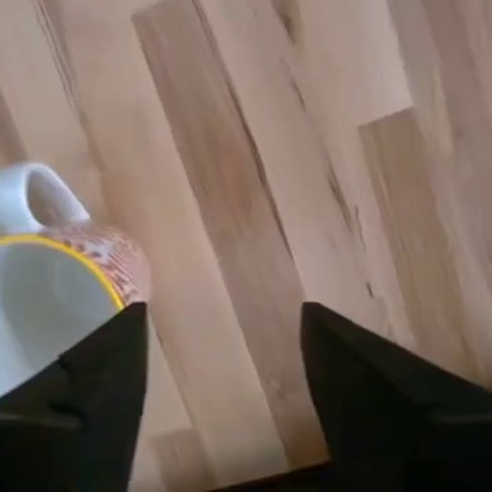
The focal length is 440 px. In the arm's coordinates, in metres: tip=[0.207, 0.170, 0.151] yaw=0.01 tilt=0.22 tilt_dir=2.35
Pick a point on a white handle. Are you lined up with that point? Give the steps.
White handle: pixel (8, 186)
Where the gripper would land: (245, 224)
Offset right in the picture ~ -0.095 m
Offset up in the picture ~ 0.028 m
Picture right, in the arm's axes = (cos(yaw), sin(yaw)) = (cos(0.01), sin(0.01)) = (1.000, 0.010)
Picture up, in the arm's axes = (-sin(yaw), cos(yaw)) = (-0.010, 1.000)
Move = offset right * picture right + offset up * picture up = -0.095 * (1.000, 0.010) + 0.028 * (-0.010, 1.000) = (-0.095, 0.027) m
Target = tip + move = (0.207, 0.170) + (-0.095, 0.027) = (0.112, 0.197) m
Length of the move = sqrt((-0.095)**2 + 0.027**2) = 0.099 m
Lined up (within 0.02 m)? 0.099 >= 0.02, so no
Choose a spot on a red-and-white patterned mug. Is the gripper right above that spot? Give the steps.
Red-and-white patterned mug: pixel (43, 282)
Where the gripper would land: (245, 224)
Offset right in the picture ~ -0.083 m
Offset up in the picture ~ -0.012 m
Picture right, in the arm's axes = (cos(yaw), sin(yaw)) = (cos(0.01), sin(0.01)) = (1.000, 0.010)
Picture up, in the arm's axes = (-sin(yaw), cos(yaw)) = (-0.010, 1.000)
Move = offset right * picture right + offset up * picture up = -0.083 * (1.000, 0.010) + (-0.012) * (-0.010, 1.000) = (-0.083, -0.013) m
Target = tip + move = (0.207, 0.170) + (-0.083, -0.013) = (0.124, 0.157) m
Length of the move = sqrt((-0.083)**2 + (-0.013)**2) = 0.084 m
Lined up (within 0.02 m)? 0.084 >= 0.02, so no
